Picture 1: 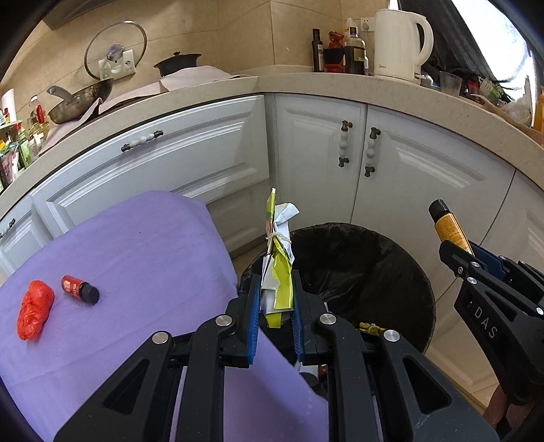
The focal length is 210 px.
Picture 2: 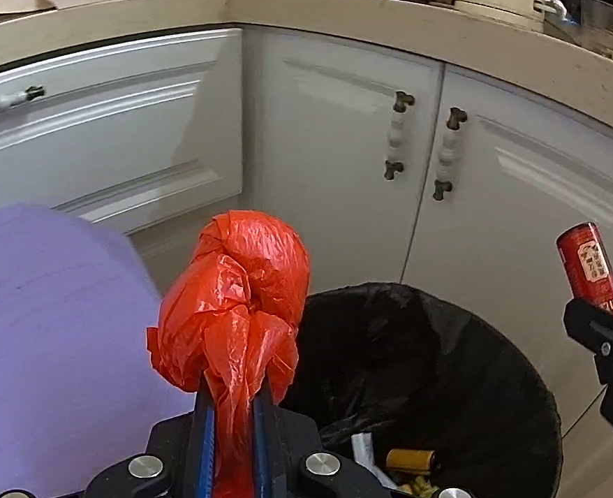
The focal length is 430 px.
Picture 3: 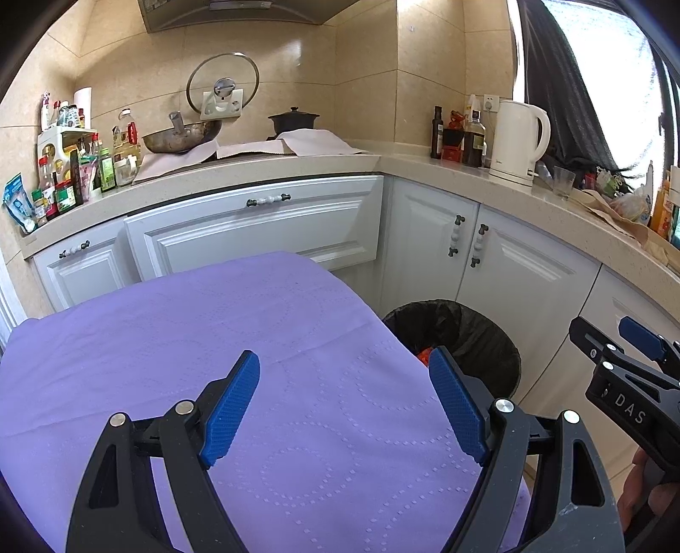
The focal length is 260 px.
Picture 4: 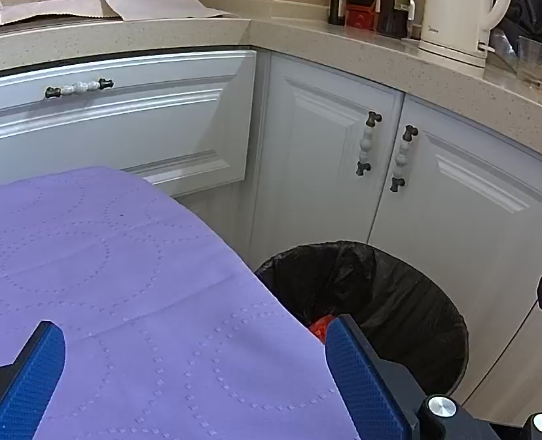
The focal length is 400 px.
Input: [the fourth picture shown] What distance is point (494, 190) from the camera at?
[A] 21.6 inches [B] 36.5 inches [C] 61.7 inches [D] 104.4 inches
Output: [A] 21.6 inches
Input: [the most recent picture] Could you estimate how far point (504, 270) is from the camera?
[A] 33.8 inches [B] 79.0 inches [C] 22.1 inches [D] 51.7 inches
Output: [C] 22.1 inches
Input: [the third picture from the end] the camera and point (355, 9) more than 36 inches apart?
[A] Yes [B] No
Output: [B] No
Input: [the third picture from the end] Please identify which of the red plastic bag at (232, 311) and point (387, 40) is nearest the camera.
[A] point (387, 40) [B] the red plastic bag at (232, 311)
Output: [B] the red plastic bag at (232, 311)
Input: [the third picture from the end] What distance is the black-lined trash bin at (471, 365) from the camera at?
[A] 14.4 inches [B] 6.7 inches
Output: [A] 14.4 inches
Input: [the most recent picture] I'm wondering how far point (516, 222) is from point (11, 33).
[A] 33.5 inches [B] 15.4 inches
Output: [A] 33.5 inches
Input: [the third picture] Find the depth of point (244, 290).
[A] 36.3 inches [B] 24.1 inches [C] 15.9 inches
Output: [C] 15.9 inches
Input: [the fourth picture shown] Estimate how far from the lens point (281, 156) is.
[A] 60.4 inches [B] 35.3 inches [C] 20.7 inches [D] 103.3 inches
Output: [B] 35.3 inches
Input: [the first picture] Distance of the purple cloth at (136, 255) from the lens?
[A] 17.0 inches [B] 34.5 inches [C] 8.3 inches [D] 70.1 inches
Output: [C] 8.3 inches
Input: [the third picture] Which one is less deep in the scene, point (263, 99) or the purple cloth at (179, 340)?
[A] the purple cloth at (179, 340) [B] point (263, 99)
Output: [A] the purple cloth at (179, 340)
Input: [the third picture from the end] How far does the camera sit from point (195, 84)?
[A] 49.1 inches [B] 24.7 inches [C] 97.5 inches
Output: [B] 24.7 inches
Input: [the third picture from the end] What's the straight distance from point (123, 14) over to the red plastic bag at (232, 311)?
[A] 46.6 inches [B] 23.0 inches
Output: [B] 23.0 inches
